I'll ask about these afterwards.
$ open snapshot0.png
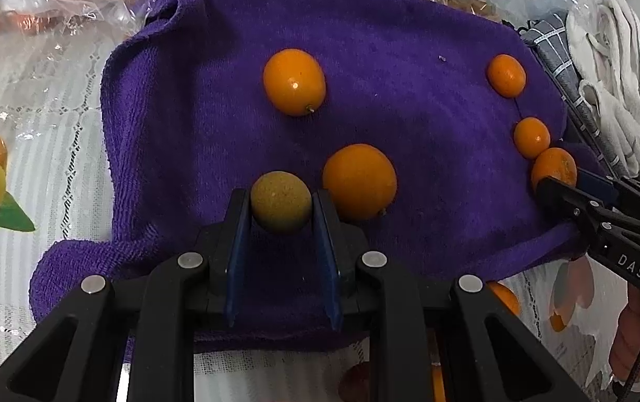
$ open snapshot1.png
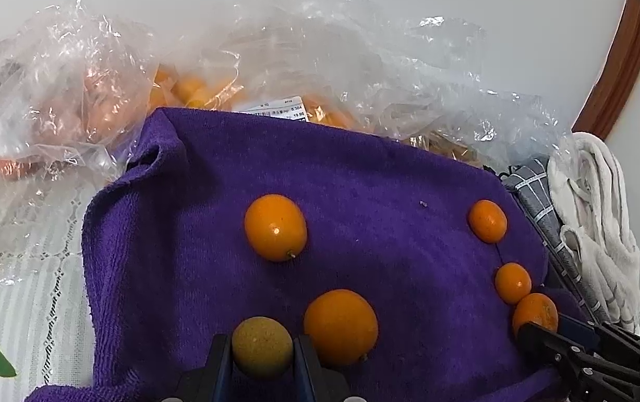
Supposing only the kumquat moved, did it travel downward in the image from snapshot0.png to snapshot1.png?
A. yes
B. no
A. yes
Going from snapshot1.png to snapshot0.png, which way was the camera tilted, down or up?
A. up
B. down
B. down
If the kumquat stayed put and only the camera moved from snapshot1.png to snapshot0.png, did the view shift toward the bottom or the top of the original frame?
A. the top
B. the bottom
B. the bottom
